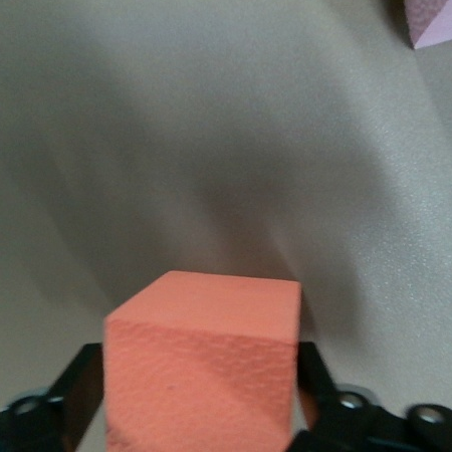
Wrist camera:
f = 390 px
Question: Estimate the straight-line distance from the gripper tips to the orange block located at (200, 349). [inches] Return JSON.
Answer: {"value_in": 2.2}

